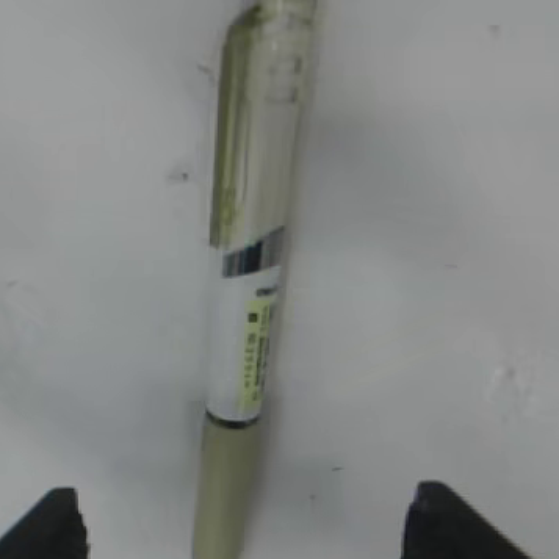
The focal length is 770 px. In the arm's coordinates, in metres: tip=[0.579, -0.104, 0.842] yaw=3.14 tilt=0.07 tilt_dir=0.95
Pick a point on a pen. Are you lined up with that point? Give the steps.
Pen: at (266, 46)
Spot straight below the gripper: (244, 378)
Gap right in the image: about 0.004 m
Gap up in the image: about 0.062 m
Image right, in the arm's axes = (cos(yaw), sin(yaw)) = (cos(3.14), sin(3.14)) = (-1.000, 0.002)
Image up, in the arm's axes = (-sin(yaw), cos(yaw)) = (-0.002, -1.000)
Move = gap right * image right + gap up * image up = 0.004 * (-1.000, 0.002) + 0.062 * (-0.002, -1.000) = (-0.004, -0.062) m
Goal = tip + move = (0.579, -0.104) + (-0.004, -0.062) = (0.575, -0.166) m
Length of the move = sqrt((-0.004)^2 + (-0.062)^2) = 0.062 m
Lined up (within 0.02 m)? 0.062 >= 0.02, so no
